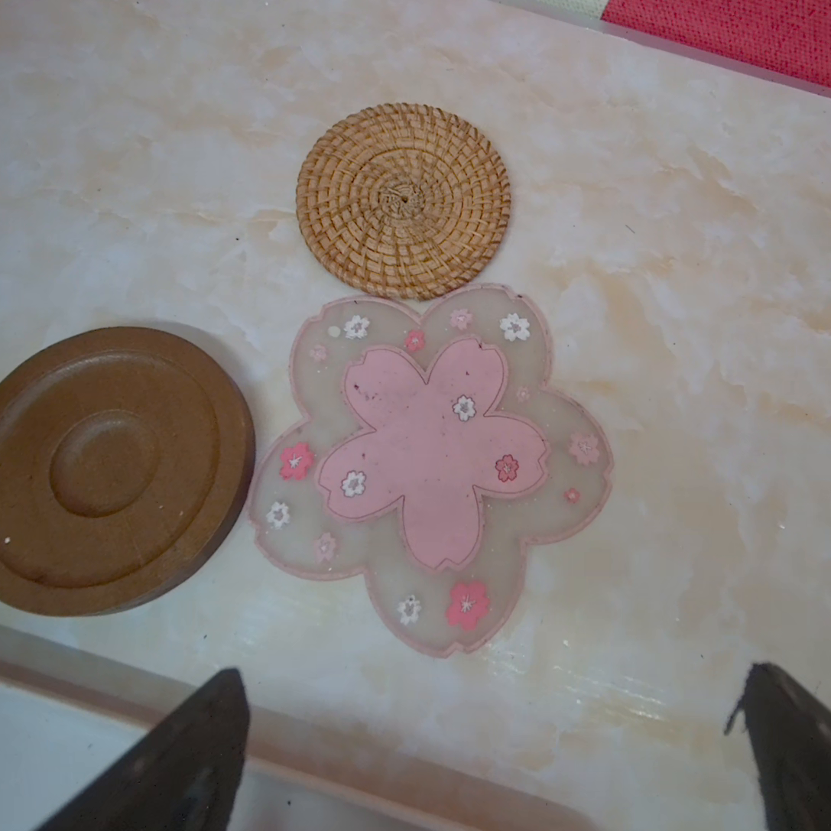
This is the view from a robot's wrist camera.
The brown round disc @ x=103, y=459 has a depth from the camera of 0.210 m.
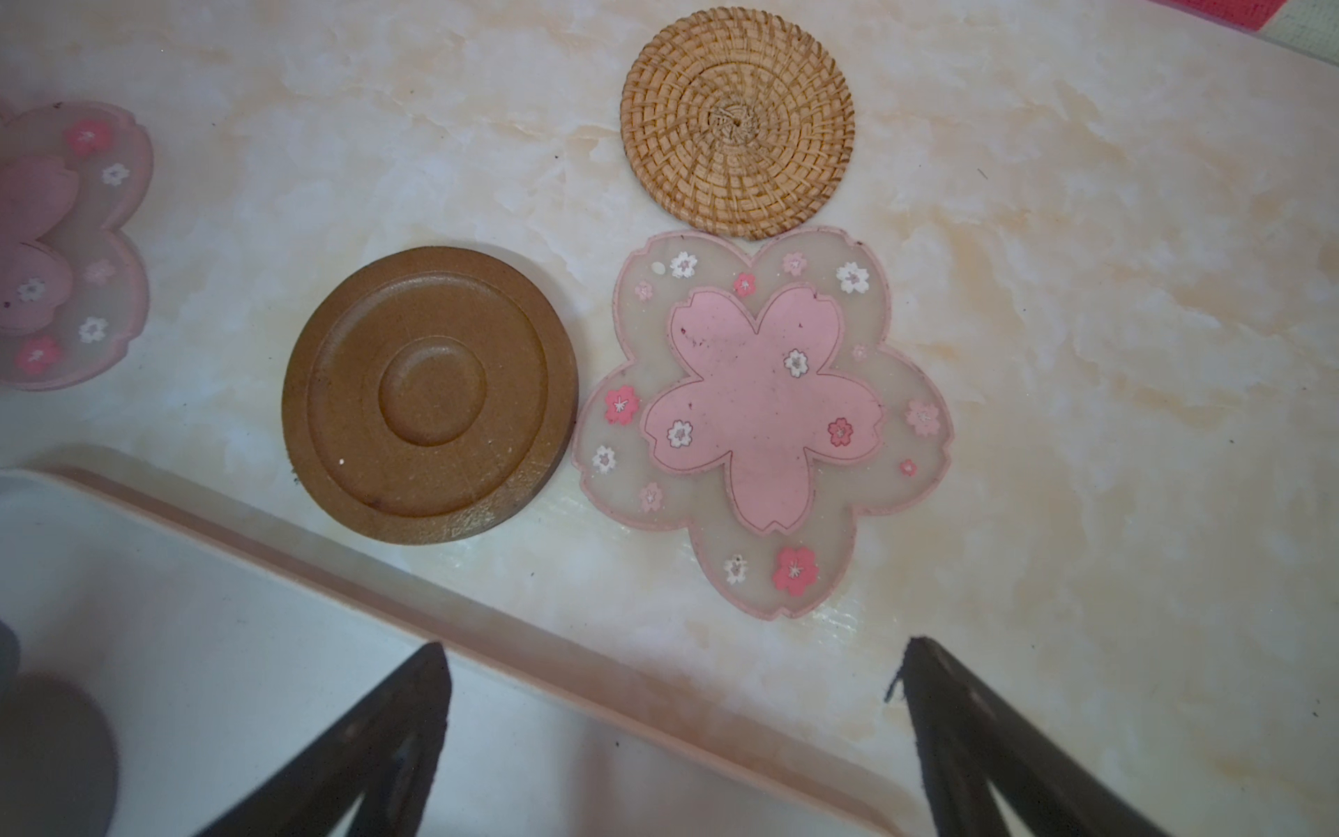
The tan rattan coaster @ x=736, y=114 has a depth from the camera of 0.218 m.
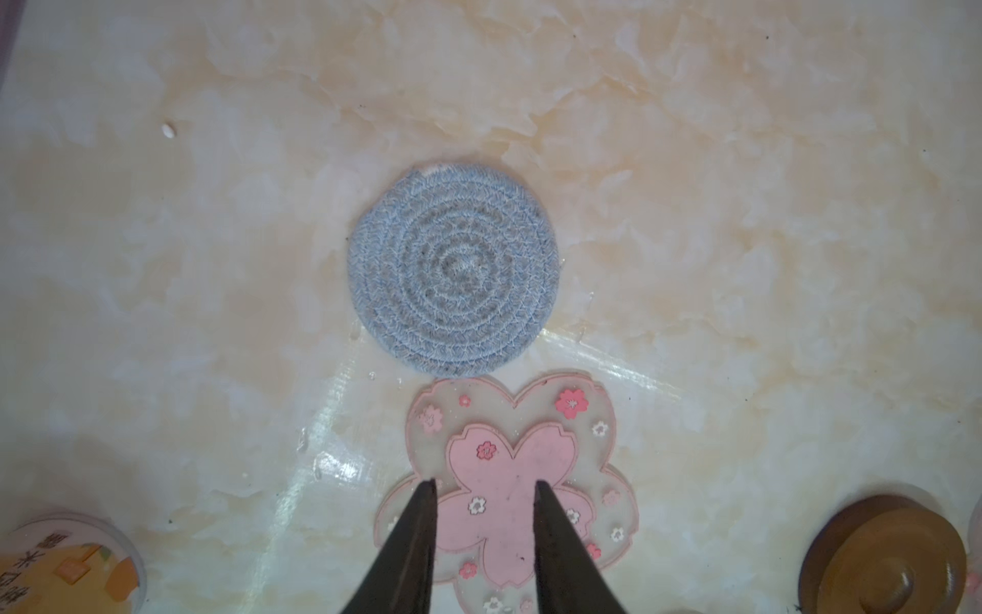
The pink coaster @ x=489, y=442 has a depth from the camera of 0.196 m.
